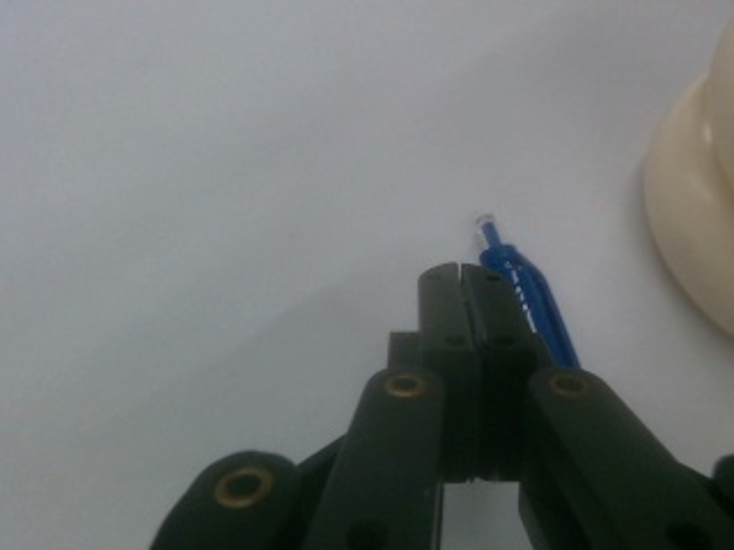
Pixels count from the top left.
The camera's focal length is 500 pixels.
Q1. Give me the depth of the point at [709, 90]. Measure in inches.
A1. 4.3 inches, roughly.

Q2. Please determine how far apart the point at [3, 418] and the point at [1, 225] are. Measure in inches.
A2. My estimate is 2.2 inches.

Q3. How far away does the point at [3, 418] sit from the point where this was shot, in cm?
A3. Its depth is about 12.3 centimeters.

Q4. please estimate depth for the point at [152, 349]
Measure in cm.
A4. 12.9 centimeters, roughly.

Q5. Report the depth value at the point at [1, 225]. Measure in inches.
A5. Roughly 5.8 inches from the viewpoint.

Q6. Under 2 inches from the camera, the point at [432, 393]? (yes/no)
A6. no

